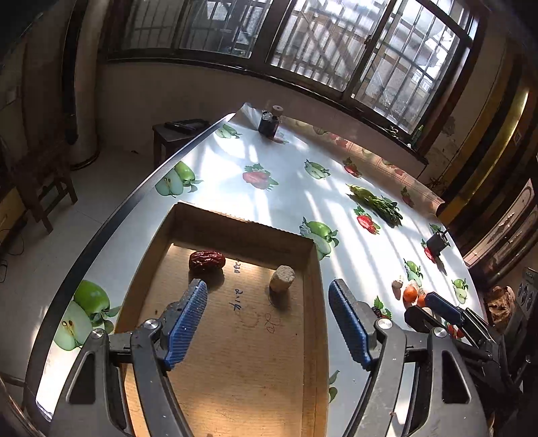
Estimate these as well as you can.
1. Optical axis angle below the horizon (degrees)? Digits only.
42
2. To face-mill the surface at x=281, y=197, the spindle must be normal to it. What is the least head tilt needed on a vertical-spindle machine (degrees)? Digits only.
0
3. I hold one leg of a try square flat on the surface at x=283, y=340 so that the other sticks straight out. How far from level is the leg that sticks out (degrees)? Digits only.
87
